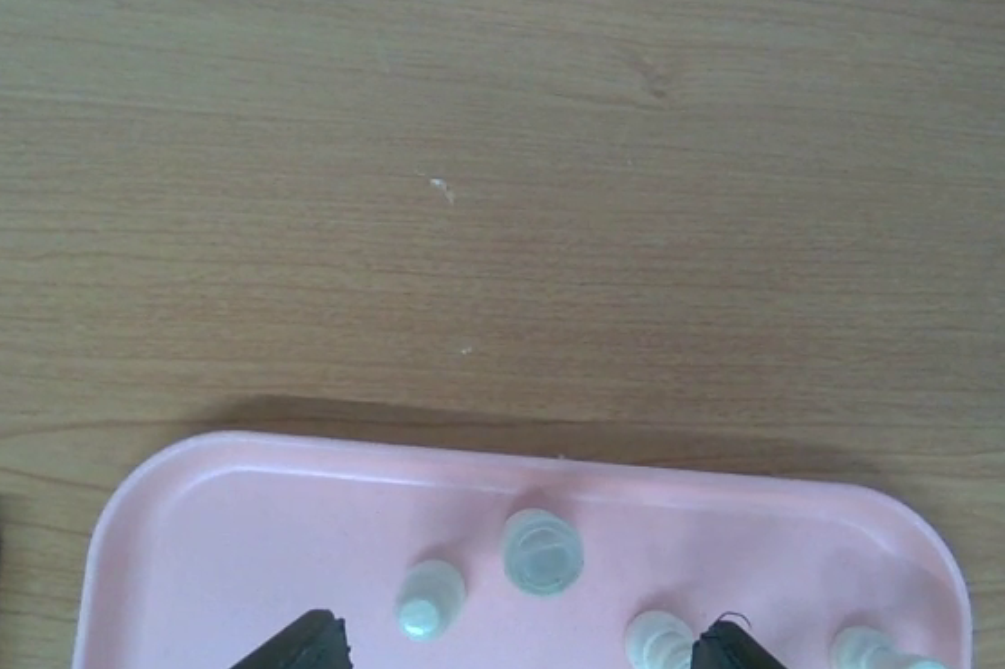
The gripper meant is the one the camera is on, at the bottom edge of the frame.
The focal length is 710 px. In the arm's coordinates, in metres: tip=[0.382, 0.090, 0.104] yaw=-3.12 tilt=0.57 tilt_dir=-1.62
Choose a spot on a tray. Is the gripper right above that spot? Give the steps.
Tray: at (243, 530)
Where the gripper would land: (518, 605)
Offset right in the picture ≈ -0.071 m
Offset up in the picture ≈ 0.012 m
Picture right, in the arm's axes = (cos(yaw), sin(yaw)) = (cos(-3.12), sin(-3.12)) = (-1.000, -0.022)
Picture up, in the arm's axes = (-sin(yaw), cos(yaw)) = (0.022, -1.000)
Move = offset right · picture right + offset up · picture up = -0.071 · (-1.000, -0.022) + 0.012 · (0.022, -1.000) = (0.071, -0.010) m
New position = tip + move = (0.382, 0.090) + (0.071, -0.010) = (0.453, 0.080) m
Length of the move = √(0.071² + (-0.010)²) = 0.072 m
Lined up (within 0.02 m)? 0.072 ≥ 0.02, so no
